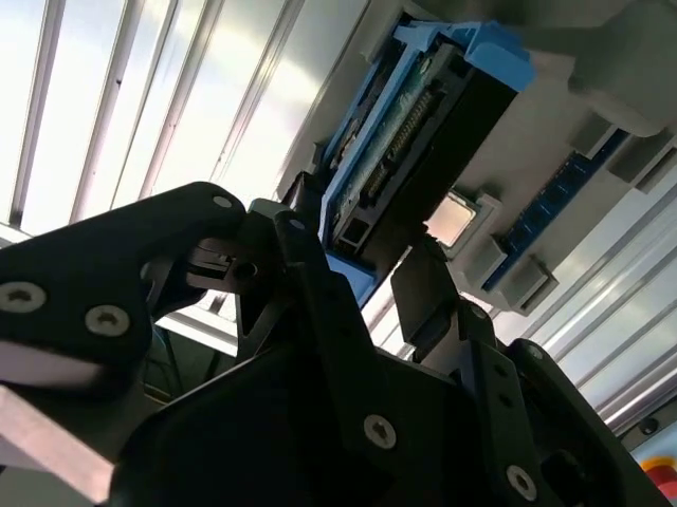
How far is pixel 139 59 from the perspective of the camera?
0.253m

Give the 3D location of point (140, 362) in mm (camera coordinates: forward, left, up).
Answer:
(63, 30, -17)

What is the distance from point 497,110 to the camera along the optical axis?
0.370ft

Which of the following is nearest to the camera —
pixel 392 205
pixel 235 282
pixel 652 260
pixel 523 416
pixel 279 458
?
pixel 279 458

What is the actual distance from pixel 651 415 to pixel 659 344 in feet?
0.251

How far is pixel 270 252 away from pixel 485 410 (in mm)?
59

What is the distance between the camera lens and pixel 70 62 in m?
0.255

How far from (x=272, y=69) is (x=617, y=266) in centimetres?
28.8

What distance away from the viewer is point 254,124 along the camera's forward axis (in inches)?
10.65

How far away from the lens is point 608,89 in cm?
12.0

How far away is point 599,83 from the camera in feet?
0.393

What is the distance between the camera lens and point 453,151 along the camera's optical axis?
0.119 m

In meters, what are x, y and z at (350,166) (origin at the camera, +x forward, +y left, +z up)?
(0.157, -0.005, 0.032)

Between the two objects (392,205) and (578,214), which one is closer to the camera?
(392,205)

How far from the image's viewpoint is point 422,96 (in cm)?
11.4

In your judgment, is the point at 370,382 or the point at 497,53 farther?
the point at 497,53

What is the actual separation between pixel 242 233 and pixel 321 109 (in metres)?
0.178
